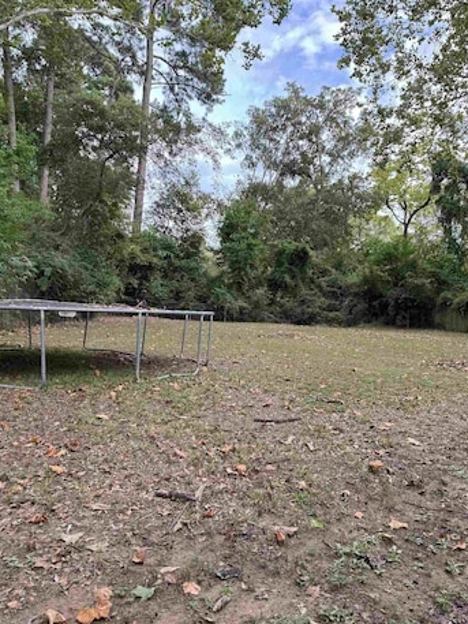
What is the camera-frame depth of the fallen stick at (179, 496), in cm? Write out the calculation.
Edge pixels: (154, 493), (199, 498)
Real span parallel to the image plane ≈ 24.6 cm
Span in the image = √((199 − 154)² + (498 − 493)²) = 45 px
Focal length ≈ 440 px
Depth = focal length × real span / span in the image = 440 × 24.6 / 45 = 240.5 cm
